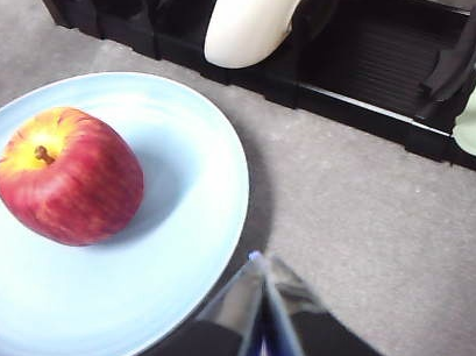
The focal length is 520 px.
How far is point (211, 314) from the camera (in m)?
0.098
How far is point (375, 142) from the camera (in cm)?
32.7
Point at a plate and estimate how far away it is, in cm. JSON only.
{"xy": [4, 299], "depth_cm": 29.3}
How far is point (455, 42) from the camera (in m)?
0.360
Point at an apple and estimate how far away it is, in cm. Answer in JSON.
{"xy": [68, 175], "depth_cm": 25.8}
